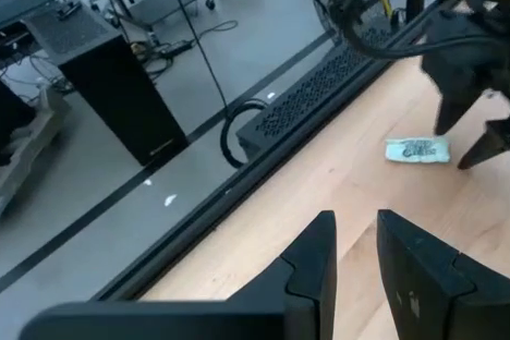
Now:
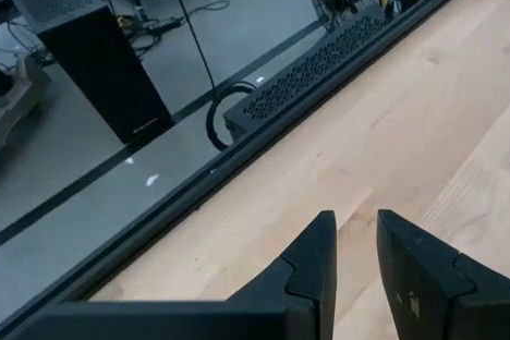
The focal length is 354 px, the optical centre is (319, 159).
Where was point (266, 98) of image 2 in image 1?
[277, 114]
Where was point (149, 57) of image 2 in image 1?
[163, 80]
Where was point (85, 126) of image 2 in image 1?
[104, 151]
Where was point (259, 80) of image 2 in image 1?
[270, 95]
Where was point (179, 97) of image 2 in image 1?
[192, 118]
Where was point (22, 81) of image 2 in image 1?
[44, 110]
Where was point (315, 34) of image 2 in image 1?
[322, 48]
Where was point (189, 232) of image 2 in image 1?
[207, 253]
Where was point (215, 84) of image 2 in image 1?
[227, 103]
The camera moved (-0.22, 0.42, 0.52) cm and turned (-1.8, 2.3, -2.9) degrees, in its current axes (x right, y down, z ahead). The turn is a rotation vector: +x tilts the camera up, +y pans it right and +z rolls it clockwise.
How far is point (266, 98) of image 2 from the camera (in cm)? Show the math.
Match in image 1: (277, 114)
Lens distortion: small
Corrected for the turn = (277, 114) rotated by (1.8, -2.3, 2.9) degrees = (265, 100)
Disparity in y = 100 - 98 = 2 px, too small to triangulate
Estimated depth ≈ 86.9 cm
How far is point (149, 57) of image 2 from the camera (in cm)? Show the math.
Match in image 1: (163, 80)
Lens distortion: small
Corrected for the turn = (163, 80) rotated by (1.8, -2.3, 2.9) degrees = (149, 58)
Disparity in y = 58 - 57 = 1 px, too small to triangulate
Estimated depth ≈ 207.9 cm
